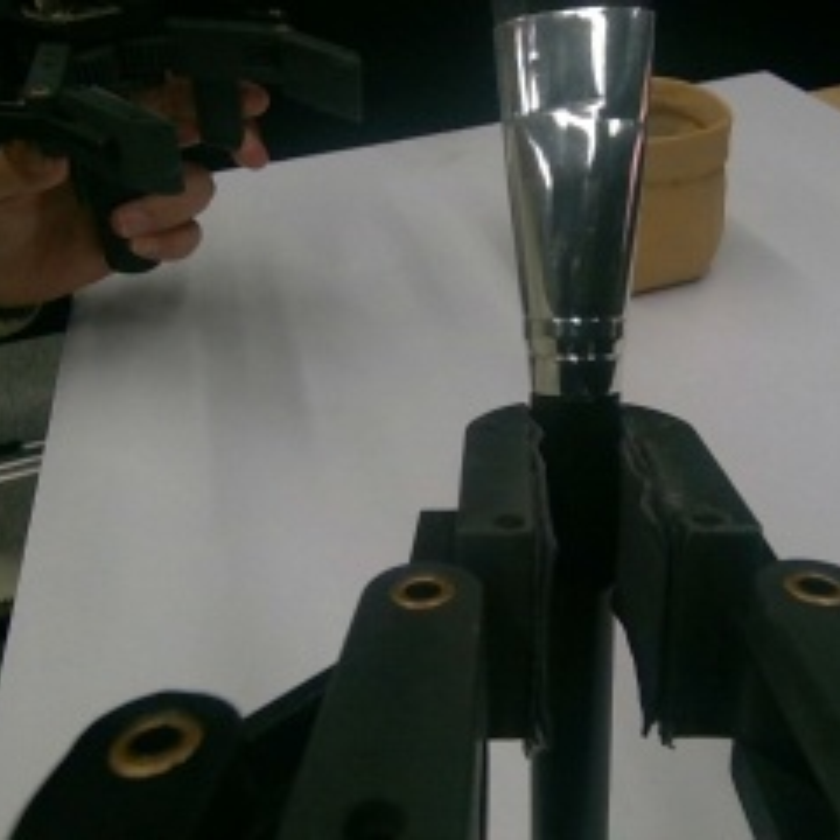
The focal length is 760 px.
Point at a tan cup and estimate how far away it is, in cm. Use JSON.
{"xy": [680, 229], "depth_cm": 34.3}
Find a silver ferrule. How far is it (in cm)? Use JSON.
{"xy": [575, 50], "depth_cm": 8.0}
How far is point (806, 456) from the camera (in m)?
0.281
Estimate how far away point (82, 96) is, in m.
0.234
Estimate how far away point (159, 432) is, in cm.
31.1
